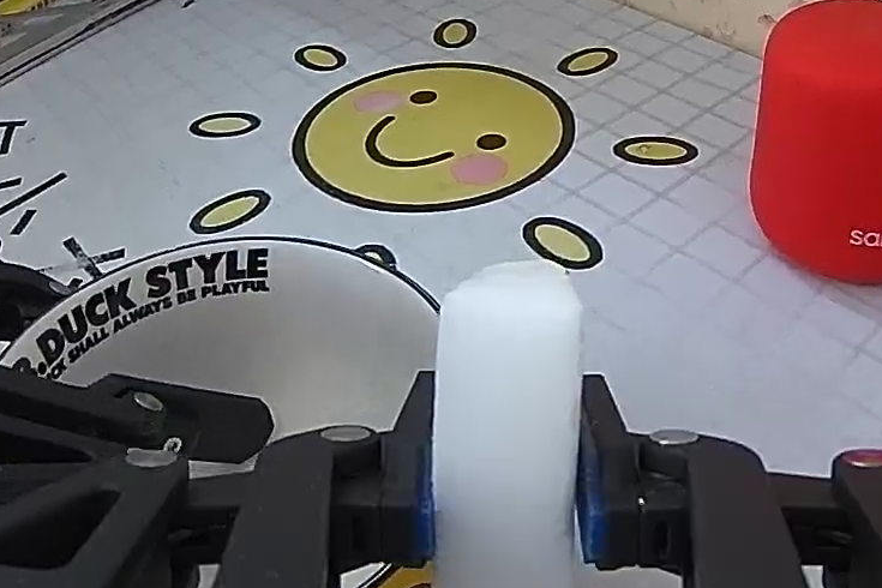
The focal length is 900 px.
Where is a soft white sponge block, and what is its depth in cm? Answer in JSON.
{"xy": [510, 323], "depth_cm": 10.6}
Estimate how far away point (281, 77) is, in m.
0.435
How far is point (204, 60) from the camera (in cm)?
45.4
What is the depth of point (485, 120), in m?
0.394
